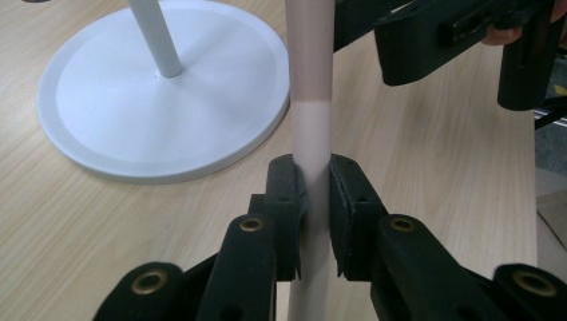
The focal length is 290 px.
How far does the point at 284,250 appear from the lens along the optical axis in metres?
0.07

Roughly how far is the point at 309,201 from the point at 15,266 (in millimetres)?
192

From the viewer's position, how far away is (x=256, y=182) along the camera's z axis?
207mm

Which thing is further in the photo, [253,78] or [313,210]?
[253,78]

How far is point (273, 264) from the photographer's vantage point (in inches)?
2.37

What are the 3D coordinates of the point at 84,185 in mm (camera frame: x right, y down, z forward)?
(-138, 18, 200)

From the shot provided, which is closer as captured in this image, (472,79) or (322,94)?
(322,94)

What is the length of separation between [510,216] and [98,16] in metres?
0.41

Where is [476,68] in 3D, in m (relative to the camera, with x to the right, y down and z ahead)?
(0.190, -0.089, 0.281)

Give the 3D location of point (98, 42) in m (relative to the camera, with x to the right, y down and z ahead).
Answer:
(-0.165, -0.106, 0.258)

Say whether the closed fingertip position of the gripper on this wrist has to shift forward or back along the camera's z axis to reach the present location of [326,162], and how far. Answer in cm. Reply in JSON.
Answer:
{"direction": "back", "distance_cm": 1.8}

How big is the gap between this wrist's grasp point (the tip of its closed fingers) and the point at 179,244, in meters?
0.11

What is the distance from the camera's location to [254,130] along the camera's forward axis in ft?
0.71

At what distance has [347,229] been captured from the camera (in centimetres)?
7.7

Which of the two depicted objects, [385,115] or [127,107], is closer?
[127,107]

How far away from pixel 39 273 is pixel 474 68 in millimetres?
383

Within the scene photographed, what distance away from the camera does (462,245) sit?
0.627ft

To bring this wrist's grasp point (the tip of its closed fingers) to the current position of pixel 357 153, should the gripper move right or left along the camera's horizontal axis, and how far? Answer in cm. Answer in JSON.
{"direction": "right", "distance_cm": 4.8}

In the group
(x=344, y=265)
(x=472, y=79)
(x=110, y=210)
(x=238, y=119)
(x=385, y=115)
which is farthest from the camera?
(x=472, y=79)

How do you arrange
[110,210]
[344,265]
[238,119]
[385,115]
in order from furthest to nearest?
[385,115] → [238,119] → [110,210] → [344,265]

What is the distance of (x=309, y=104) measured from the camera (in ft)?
0.29

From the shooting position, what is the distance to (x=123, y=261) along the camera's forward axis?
0.18m

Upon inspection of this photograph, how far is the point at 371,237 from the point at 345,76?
216 mm

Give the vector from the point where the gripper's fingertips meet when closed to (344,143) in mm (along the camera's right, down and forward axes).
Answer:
(38, -19, 116)

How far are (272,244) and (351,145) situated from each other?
0.578 feet

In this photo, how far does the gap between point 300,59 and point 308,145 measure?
0.085 feet

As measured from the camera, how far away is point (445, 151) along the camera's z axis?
0.23 meters
